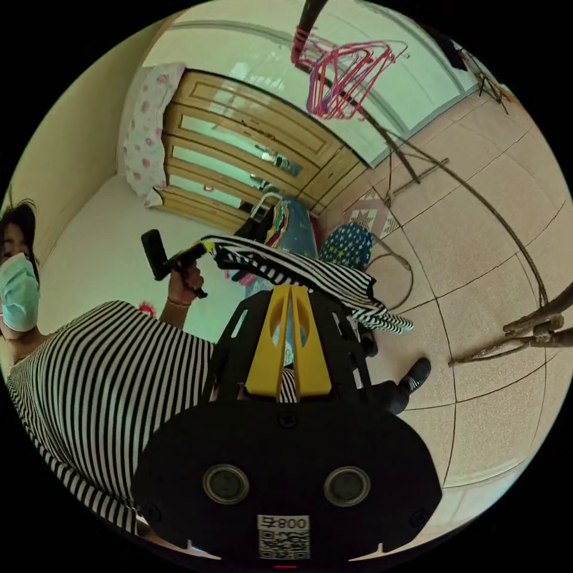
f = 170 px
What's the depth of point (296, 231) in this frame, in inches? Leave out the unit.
48.7
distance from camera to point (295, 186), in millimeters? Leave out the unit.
1389
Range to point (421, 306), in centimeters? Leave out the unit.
68.6
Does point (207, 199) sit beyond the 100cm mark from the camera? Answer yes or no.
yes
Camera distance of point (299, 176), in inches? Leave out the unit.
51.8
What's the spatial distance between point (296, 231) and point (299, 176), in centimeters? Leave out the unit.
57.9
